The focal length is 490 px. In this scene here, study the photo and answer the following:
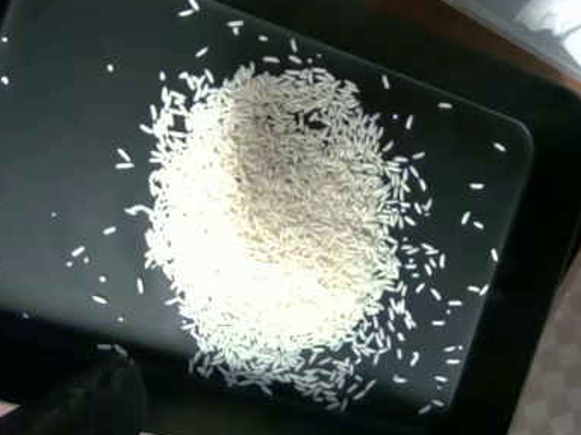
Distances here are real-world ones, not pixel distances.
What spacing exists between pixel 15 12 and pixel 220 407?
0.631 feet

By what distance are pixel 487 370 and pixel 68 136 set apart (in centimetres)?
22.0

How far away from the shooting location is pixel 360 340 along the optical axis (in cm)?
23.8

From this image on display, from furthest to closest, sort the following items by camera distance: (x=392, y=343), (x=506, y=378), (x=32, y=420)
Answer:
(x=392, y=343)
(x=506, y=378)
(x=32, y=420)

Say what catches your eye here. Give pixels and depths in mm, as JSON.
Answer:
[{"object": "black tray", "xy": [3, 115], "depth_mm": 228}]

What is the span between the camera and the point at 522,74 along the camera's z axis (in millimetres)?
200

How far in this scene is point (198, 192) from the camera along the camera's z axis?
0.23 meters

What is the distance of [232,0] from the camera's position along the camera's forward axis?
0.22 m

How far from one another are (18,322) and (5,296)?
0.041 ft

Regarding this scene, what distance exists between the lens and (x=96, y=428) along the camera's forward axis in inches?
3.40

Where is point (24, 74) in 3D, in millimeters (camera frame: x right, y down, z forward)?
(-112, -61, 227)

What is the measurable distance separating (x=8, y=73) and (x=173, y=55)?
0.07 meters

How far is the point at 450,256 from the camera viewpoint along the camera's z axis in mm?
237

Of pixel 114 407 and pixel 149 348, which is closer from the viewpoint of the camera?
pixel 114 407

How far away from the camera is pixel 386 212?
23.4 centimetres

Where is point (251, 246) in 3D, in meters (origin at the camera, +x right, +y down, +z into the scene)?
(-0.017, 0.014, 0.233)

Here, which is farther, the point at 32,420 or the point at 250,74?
the point at 250,74

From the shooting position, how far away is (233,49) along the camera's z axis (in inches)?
8.99
